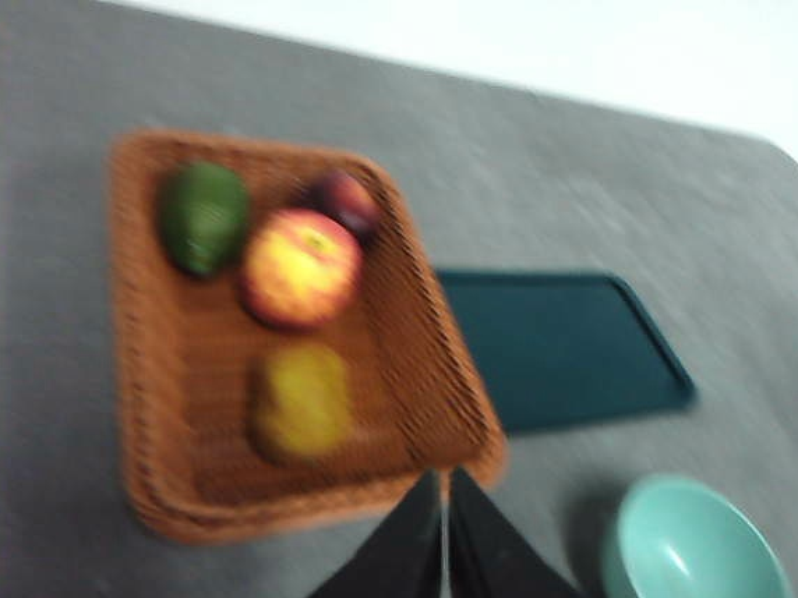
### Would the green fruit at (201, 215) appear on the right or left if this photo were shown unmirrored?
Left

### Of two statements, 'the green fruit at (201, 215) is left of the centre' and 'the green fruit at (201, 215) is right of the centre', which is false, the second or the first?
The second

